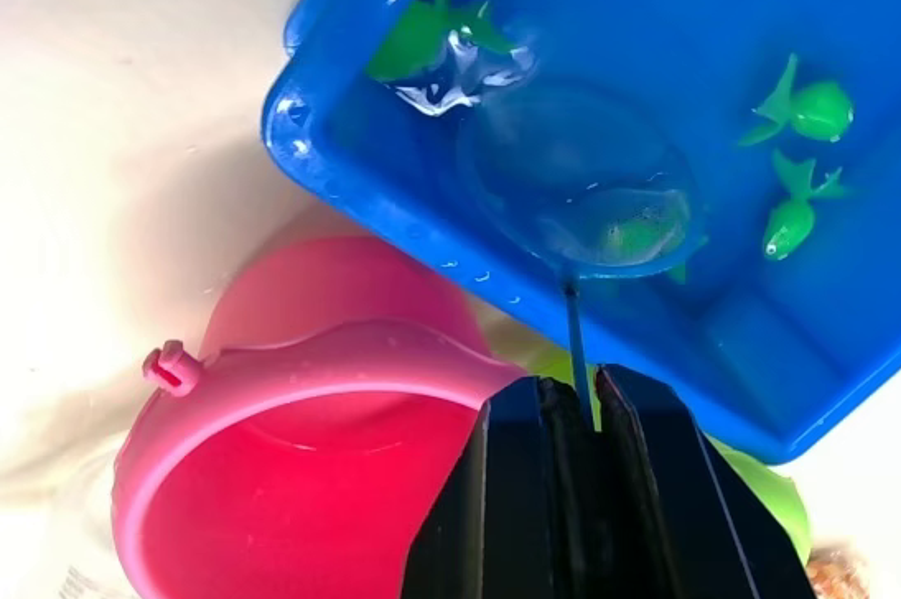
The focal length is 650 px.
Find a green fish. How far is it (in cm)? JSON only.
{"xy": [793, 221], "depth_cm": 22.3}
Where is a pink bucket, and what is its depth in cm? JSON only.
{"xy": [287, 459], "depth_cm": 20.6}
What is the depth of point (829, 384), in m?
0.220
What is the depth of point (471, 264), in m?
0.140
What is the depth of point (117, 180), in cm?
17.7
